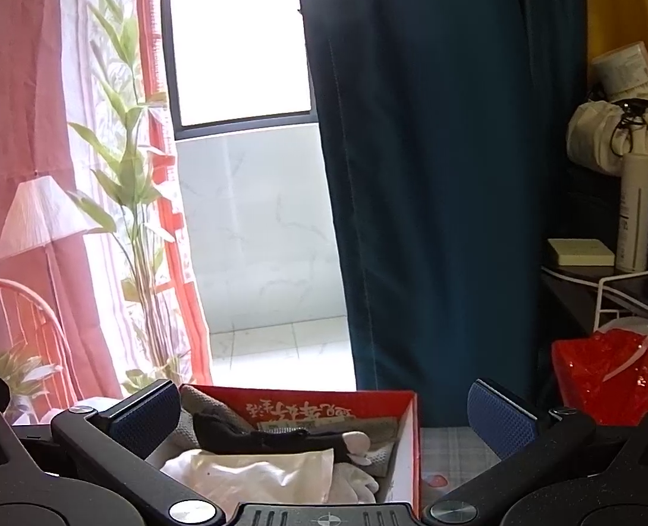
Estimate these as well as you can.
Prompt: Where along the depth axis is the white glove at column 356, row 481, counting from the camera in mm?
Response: ~410 mm

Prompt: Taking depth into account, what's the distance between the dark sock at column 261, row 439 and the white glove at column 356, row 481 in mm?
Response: ~109 mm

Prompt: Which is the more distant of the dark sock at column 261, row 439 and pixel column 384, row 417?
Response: pixel column 384, row 417

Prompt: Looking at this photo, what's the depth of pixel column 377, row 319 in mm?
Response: ~627 mm

